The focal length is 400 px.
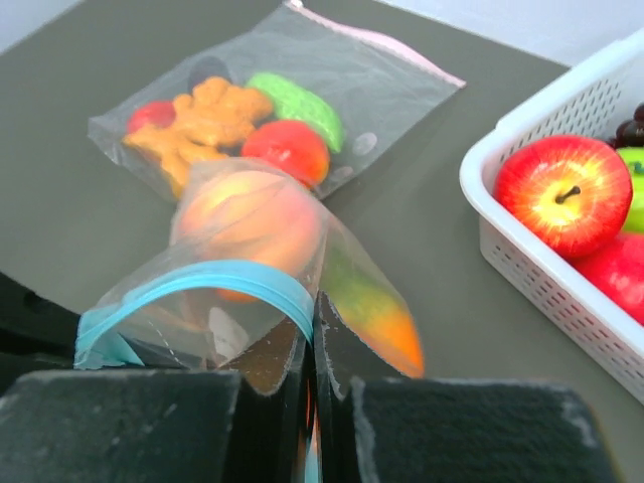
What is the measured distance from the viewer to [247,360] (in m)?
0.083

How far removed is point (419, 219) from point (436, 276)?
57 mm

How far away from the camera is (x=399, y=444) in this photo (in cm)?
3.1

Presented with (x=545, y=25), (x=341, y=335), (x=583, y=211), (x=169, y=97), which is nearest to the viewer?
(x=341, y=335)

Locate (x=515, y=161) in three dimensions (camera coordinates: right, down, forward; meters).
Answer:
(0.127, -0.055, 0.256)

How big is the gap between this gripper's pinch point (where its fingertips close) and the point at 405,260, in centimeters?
20.9

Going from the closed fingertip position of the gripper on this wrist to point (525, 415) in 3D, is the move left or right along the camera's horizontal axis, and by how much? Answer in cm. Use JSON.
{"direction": "right", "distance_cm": 2.1}

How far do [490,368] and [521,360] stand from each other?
2.5 centimetres

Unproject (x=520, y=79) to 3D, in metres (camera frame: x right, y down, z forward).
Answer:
(0.224, -0.186, 0.440)

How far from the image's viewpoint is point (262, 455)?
0.045 metres

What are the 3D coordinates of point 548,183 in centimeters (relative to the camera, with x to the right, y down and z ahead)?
(13.9, -3.7, 23.9)

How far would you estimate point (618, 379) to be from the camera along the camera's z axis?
0.914 feet

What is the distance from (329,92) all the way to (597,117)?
24.5 cm

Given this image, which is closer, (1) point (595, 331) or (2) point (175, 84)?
(1) point (595, 331)

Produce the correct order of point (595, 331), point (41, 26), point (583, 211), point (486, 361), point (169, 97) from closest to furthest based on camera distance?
point (583, 211), point (595, 331), point (486, 361), point (169, 97), point (41, 26)

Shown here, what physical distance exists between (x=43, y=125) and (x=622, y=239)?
1.851 ft

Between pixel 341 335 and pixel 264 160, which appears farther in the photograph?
pixel 264 160

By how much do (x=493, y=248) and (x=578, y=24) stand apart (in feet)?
0.983

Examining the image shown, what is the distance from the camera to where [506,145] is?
10.60 inches

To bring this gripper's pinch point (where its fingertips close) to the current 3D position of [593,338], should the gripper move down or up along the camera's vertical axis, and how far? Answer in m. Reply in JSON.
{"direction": "down", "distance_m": 0.043}

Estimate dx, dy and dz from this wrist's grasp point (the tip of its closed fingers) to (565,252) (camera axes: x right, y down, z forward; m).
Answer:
(0.155, -0.016, 0.094)

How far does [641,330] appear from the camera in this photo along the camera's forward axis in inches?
7.95

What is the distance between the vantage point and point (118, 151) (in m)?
0.371

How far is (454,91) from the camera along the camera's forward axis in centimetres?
43.2

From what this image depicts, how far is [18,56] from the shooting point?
19.99 inches

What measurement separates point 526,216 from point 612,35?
0.309 m
